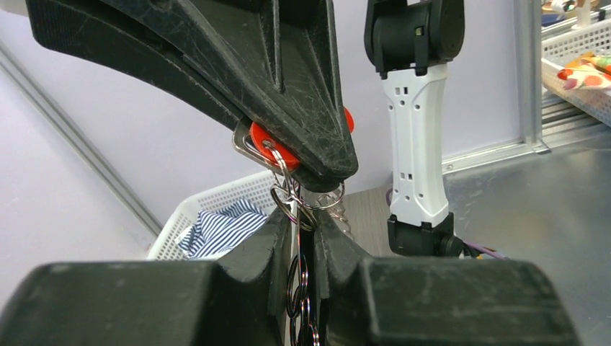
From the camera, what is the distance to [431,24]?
30.0 centimetres

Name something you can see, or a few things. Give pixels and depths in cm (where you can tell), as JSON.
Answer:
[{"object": "blue-striped cloth", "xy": [216, 227], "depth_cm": 76.3}, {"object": "keyring", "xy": [291, 197]}]

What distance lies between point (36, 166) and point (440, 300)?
924 millimetres

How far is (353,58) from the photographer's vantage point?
2.036 feet

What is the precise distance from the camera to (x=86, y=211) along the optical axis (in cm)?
78.4

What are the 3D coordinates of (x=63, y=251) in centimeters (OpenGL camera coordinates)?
(-55.9, -17.7, -71.0)

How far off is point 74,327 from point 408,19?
359 millimetres

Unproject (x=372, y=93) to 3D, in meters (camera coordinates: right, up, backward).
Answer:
(0.141, 0.173, -0.657)

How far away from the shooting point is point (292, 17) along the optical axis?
122 mm

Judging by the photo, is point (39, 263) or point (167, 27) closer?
point (167, 27)

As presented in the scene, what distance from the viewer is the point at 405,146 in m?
0.369

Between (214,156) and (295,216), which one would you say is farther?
(214,156)

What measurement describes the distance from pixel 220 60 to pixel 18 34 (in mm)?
872

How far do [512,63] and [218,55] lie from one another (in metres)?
0.676

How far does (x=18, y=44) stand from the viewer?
0.682 m

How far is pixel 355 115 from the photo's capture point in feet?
2.262

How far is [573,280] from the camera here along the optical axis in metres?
0.418

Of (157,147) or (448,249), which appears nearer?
(448,249)
